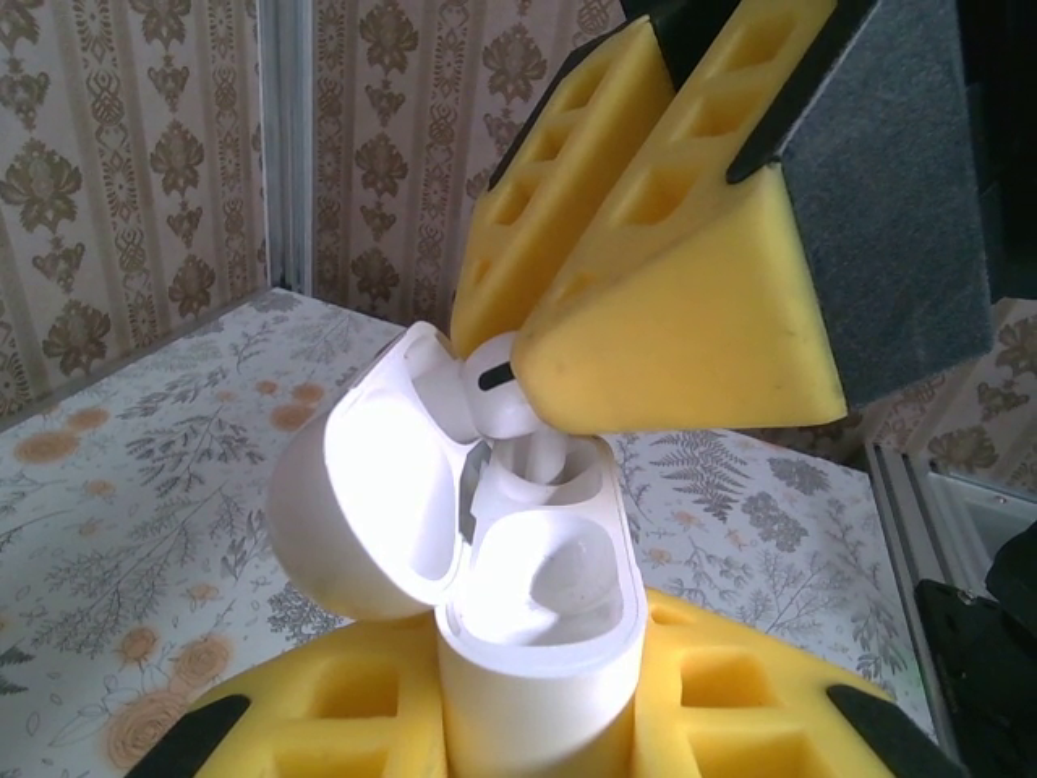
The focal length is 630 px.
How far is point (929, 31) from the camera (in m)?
0.063
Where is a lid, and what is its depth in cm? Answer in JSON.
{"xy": [365, 485], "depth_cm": 7.1}
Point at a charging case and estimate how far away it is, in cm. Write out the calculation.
Location: (401, 519)
Edge pixels: (349, 393), (631, 729)
Span in pixels = √((631 - 349)² + (729 - 393)²) = 439 px
True span ≈ 4.9 cm
Depth = focal length · true span / span in pixels = 630 · 4.9 / 439 = 7.0 cm
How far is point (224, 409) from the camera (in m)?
0.556
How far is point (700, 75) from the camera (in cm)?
8.1
